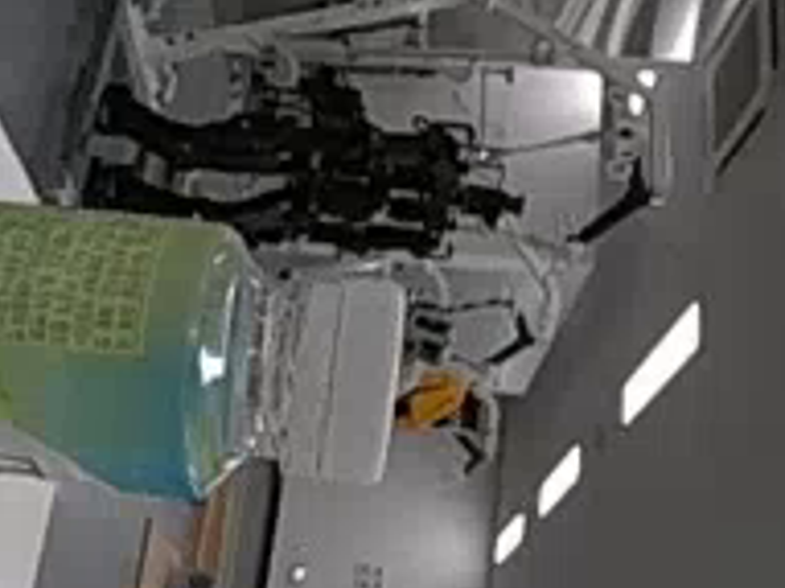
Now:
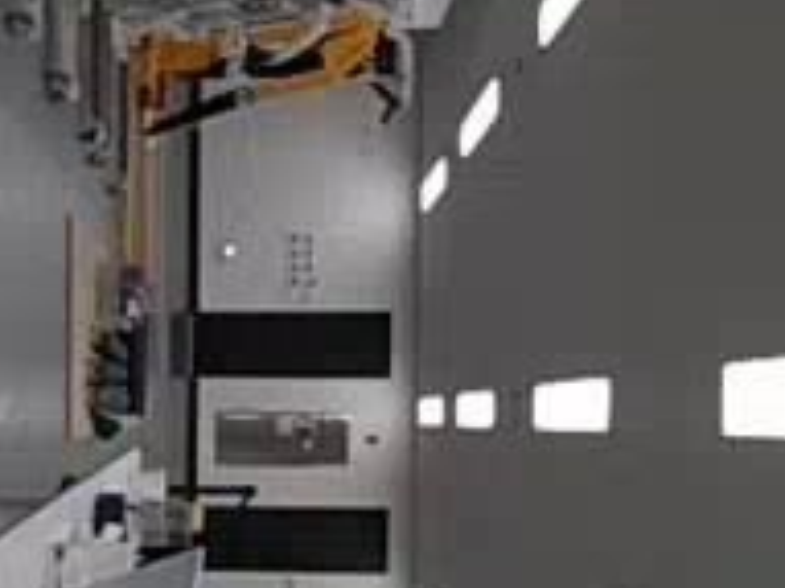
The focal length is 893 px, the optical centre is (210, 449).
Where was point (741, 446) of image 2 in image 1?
out of view
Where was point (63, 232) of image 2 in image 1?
[141, 532]
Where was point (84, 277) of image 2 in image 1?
[153, 579]
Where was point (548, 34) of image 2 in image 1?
[630, 415]
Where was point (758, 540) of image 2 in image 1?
out of view
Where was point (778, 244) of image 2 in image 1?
out of view
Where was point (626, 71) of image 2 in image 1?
[710, 457]
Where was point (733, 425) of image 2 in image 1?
out of view
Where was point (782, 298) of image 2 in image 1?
out of view
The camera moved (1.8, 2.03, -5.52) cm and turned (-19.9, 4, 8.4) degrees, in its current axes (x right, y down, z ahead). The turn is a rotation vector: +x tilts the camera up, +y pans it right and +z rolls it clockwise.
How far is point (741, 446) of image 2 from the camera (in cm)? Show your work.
Match in image 1: out of view, so can't triangulate
Depth by eye: about 329.0 cm
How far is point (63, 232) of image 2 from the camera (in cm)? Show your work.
Match in image 1: (141, 532)
Lens distortion: small
With the camera's turn undone = (141, 532) rotated by (19.9, -4, -8.4) degrees = (65, 232)
Disparity in x = 65 - 63 = 2 px, too small to triangulate
Depth by eye: about 462.7 cm
